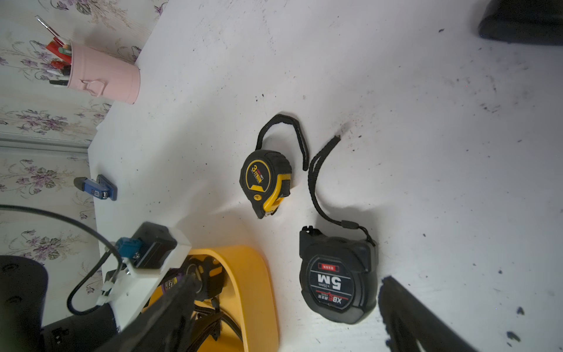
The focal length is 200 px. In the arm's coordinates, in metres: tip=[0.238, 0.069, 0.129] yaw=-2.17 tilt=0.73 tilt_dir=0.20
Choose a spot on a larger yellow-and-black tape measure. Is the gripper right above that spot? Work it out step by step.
Larger yellow-and-black tape measure: pixel (264, 181)
Going straight down, the gripper lands at: (342, 238)
Error right in the image ≈ -0.086 m
Error up in the image ≈ 0.046 m
Image right, in the arm's axes = (cos(yaw), sin(yaw)) = (cos(-2.17), sin(-2.17)) = (-0.564, -0.826)
Image up, in the arm's axes = (-sin(yaw), cos(yaw)) = (0.826, -0.564)
Move = error right · image right + error up · image up = -0.086 · (-0.564, -0.826) + 0.046 · (0.826, -0.564) = (0.086, 0.045) m
Target = tip + move = (0.238, 0.069) + (0.086, 0.045) = (0.324, 0.114) m
Distance to move = √(0.086² + 0.045²) = 0.097 m
Lined up (within 0.02 m)? 0.097 ≥ 0.02, so no
